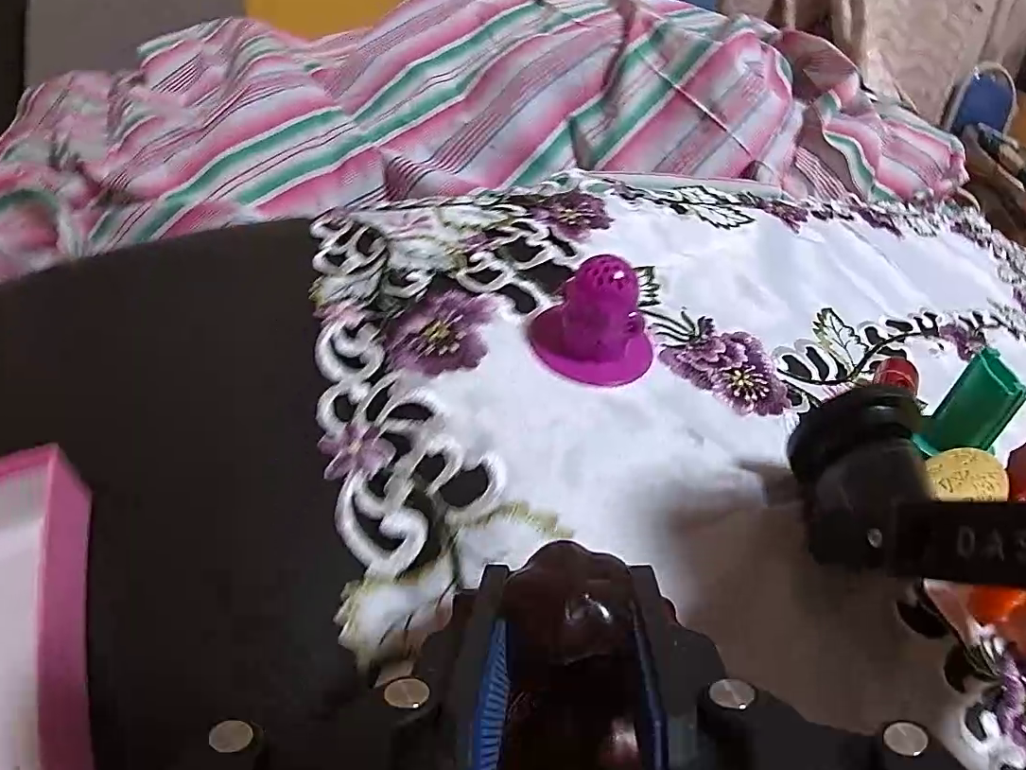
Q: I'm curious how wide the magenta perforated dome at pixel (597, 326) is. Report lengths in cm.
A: 5.3cm or so.
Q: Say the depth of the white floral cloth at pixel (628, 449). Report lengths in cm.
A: Close to 22.3cm.
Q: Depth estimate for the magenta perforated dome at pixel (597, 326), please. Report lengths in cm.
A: Approximately 23.7cm.
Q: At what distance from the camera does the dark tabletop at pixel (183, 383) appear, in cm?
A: Maybe 21.3cm.
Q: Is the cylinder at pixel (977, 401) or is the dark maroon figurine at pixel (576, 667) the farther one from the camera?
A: the cylinder
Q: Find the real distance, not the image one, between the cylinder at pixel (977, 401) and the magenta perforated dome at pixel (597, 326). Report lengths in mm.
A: 190mm
